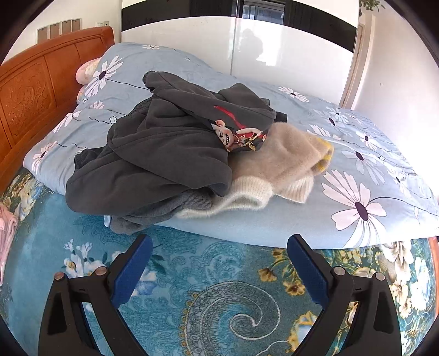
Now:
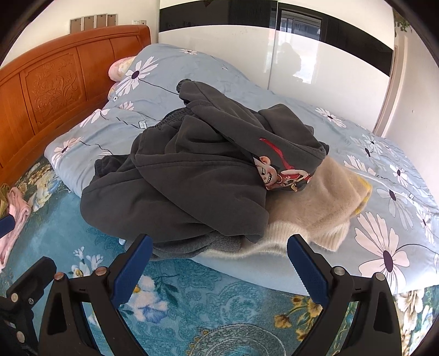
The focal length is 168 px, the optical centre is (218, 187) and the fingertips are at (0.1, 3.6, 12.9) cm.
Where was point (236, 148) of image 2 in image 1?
[197, 120]
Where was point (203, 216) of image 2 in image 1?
[174, 175]
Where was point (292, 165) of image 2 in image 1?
[244, 124]
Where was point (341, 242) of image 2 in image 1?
[308, 194]
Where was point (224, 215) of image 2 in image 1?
[192, 172]
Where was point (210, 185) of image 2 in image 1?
[177, 149]
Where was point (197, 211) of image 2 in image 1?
[169, 173]
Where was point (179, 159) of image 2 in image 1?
[149, 133]
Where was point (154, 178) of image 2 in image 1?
[130, 154]
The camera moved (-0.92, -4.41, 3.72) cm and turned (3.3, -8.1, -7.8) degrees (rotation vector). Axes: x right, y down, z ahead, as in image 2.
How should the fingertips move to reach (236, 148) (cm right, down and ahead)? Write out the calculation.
Same point in image 1: (197, 120)
Lens distortion: too large to triangulate
Depth by eye ~ 22.8 cm
Right of the camera = (x - centre x) * depth / focal length = (236 - 218) * 22.8 / 168 = 2.4 cm
Down from the camera = (y - centre y) * depth / focal length = (148 - 187) * 22.8 / 168 = -5.3 cm
From the fingertips = (right, down, depth) - fingertips = (2.4, -5.3, 22.8) - (0.1, 3.6, 12.9) = (2.3, -8.9, 9.9) cm
Between the fingers? no
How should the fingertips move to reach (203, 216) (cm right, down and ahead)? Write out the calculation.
Same point in image 1: (174, 175)
Lens distortion: small
With the camera's turn undone = (174, 175) rotated by (-3.3, 8.1, 7.8) degrees = (200, 181)
Parallax in y = 181 - 216 = -35 px
Pixels from centre = 181 - 187 = -6 px
Depth = (focal length * move down - pixels from centre * move ahead) / parallax = (168 * (-4.41) - (-6) * 3.72) / (-35) = (-740.88 - (-22.32)) / (-35) = -718.56 / (-35) = 20.5 cm
Right of the camera = (x - centre x) * depth / focal length = (203 - 218) * 20.5 / 168 = -1.8 cm
Down from the camera = (y - centre y) * depth / focal length = (216 - 187) * 20.5 / 168 = 3.5 cm
From the fingertips = (right, down, depth) - fingertips = (-1.8, 3.5, 20.5) - (0.1, 3.6, 12.9) = (-1.9, -0.1, 7.6) cm
Between the fingers? no
